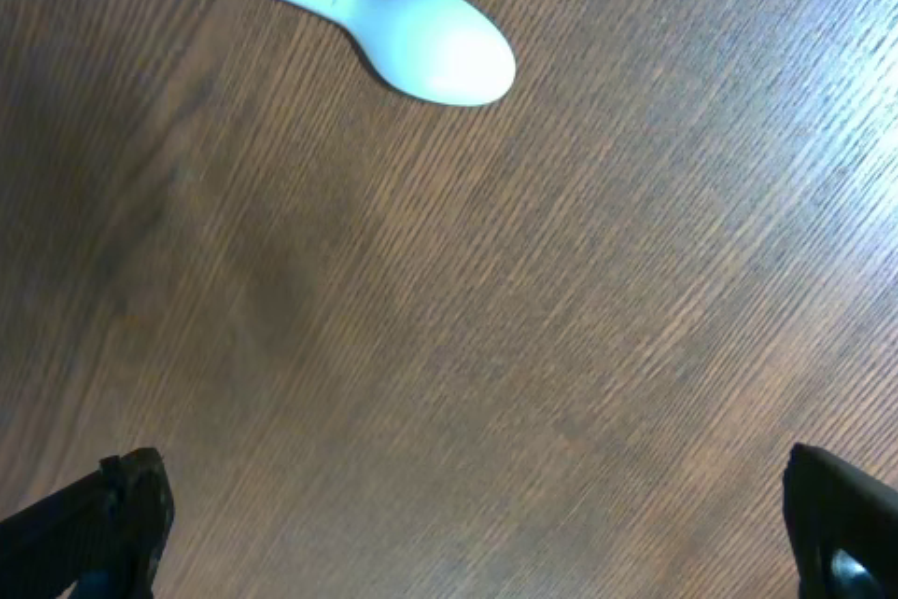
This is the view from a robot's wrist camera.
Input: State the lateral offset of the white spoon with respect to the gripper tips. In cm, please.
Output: 0.9 cm to the left
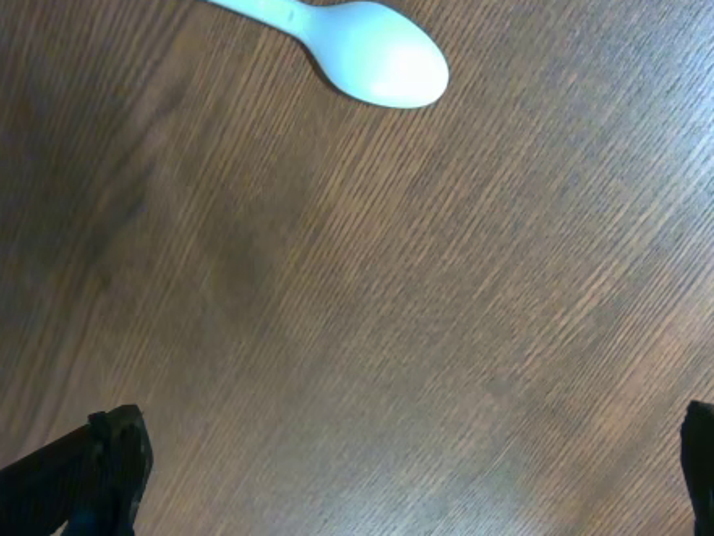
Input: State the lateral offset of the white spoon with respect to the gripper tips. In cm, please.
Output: 0.9 cm to the left
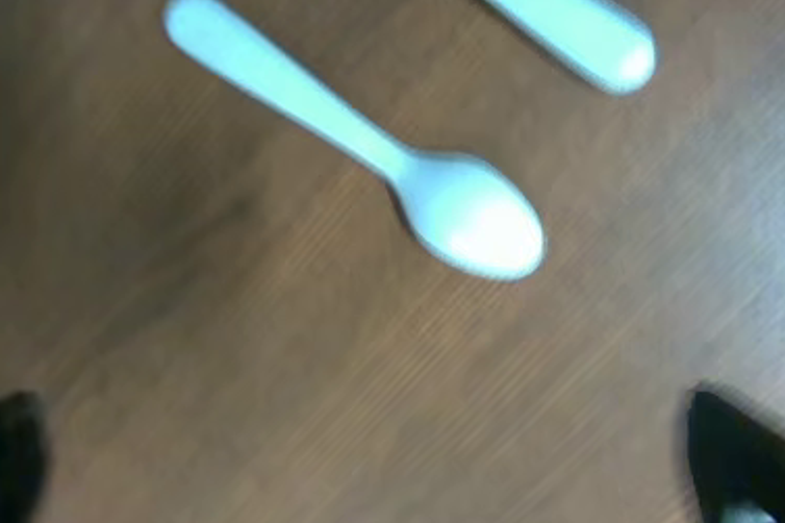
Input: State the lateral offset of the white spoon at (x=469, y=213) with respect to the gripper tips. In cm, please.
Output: 4.0 cm to the right
